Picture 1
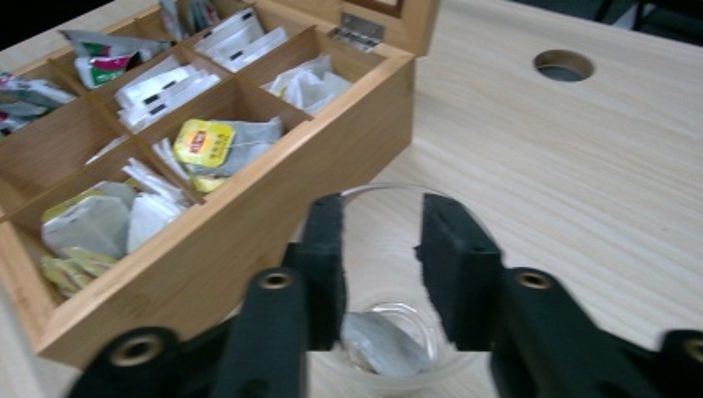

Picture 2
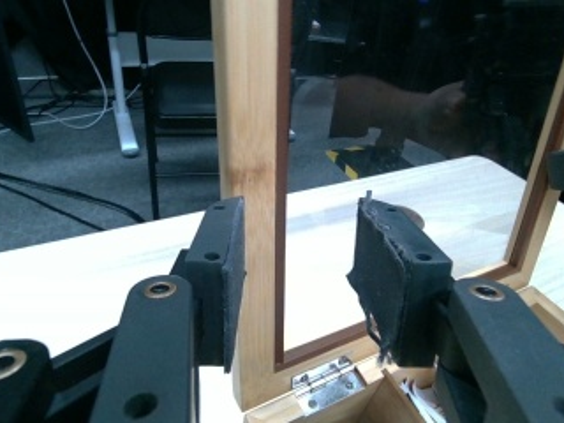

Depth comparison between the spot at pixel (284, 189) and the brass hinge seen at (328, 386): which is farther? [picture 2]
The brass hinge seen at (328, 386).
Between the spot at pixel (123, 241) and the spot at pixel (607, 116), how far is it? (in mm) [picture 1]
346 millimeters.
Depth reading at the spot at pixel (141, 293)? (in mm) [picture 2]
68 millimeters.
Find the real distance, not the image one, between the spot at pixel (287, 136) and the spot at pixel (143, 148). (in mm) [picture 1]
82 millimeters.
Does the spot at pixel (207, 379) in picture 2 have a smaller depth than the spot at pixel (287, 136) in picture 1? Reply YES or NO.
NO.
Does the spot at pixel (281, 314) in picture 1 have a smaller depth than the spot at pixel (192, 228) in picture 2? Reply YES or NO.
YES.
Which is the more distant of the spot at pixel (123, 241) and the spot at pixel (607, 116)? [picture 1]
The spot at pixel (607, 116).
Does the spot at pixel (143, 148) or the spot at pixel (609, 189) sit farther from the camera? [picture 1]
The spot at pixel (609, 189).
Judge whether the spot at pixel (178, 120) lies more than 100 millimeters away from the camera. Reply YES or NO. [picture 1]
YES.
